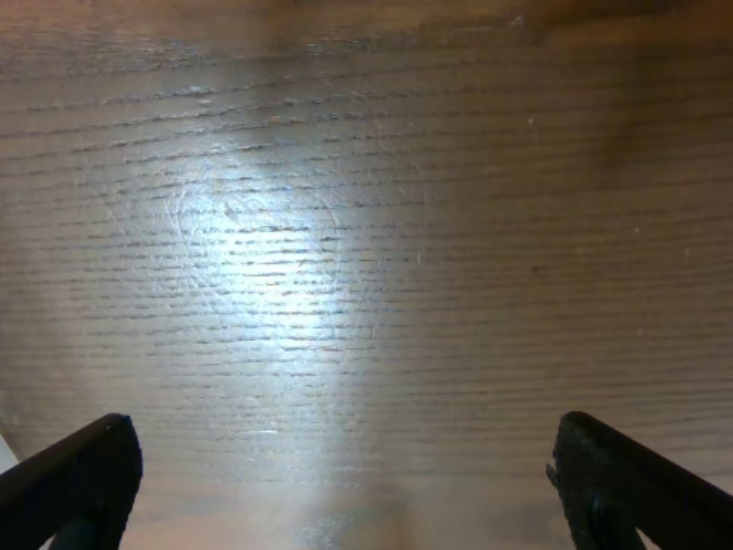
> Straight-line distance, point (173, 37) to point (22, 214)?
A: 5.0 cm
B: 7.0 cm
B
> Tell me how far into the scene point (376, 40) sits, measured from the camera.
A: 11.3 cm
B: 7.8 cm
A
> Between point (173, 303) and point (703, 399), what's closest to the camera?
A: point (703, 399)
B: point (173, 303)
B
